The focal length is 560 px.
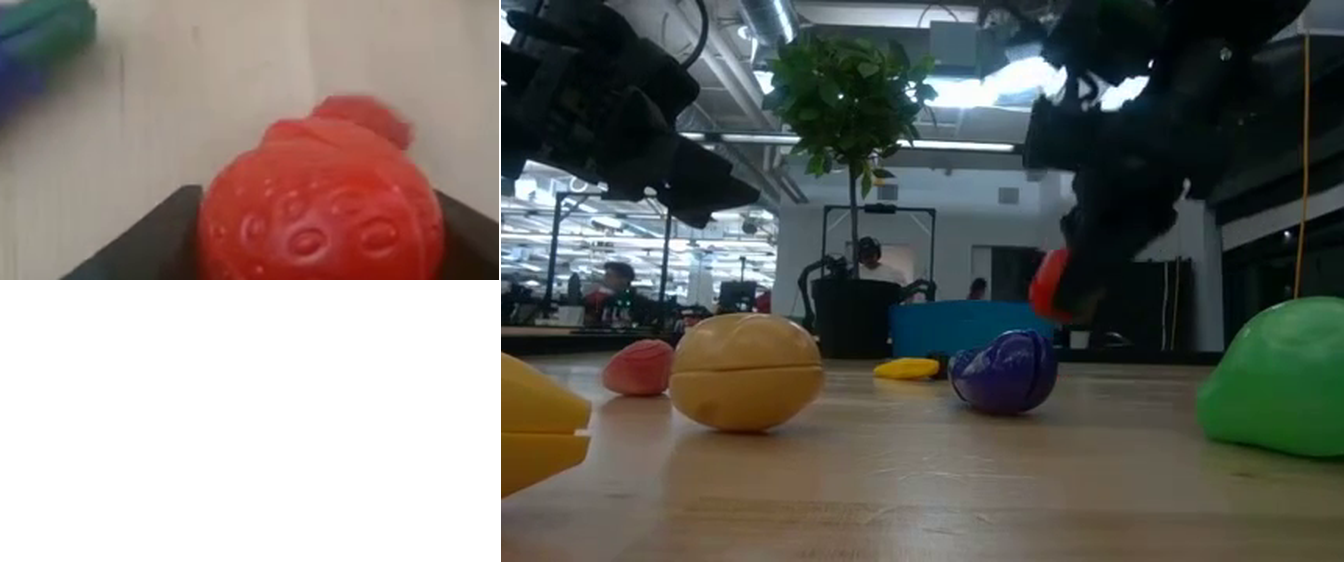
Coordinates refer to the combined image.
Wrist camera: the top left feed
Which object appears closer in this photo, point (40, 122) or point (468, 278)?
point (468, 278)

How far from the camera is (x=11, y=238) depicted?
172 mm

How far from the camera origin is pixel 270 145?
95 millimetres

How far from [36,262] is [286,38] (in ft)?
0.336

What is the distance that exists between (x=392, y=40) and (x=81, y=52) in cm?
9.3

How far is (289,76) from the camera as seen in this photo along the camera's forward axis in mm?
171

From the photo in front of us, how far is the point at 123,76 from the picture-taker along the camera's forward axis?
0.580 ft

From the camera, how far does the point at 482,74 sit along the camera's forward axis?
0.164m

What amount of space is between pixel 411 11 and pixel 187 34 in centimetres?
7.0

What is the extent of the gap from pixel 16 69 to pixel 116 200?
4.8cm

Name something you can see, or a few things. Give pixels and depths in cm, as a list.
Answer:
- strawberry (317, 275): 7.8 cm

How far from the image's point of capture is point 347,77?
0.554ft

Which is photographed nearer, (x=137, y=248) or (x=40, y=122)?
(x=137, y=248)

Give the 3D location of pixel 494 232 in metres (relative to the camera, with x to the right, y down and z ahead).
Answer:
(0.036, 0.014, 0.081)

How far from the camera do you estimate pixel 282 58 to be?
17.2 centimetres

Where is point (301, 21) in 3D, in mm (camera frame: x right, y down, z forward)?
(16, -37, 173)

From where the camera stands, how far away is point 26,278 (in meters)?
0.170
